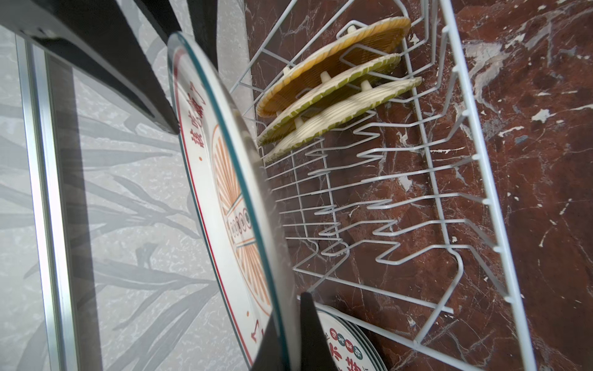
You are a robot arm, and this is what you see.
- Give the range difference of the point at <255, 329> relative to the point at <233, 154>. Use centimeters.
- 9.4 cm.
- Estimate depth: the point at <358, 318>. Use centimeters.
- 33.9 cm.
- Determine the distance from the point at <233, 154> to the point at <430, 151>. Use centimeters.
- 25.1 cm.
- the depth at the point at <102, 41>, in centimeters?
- 7.4 cm.
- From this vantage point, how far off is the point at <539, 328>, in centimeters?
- 18.6 cm.
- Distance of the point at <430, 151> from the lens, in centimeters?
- 24.1 cm.
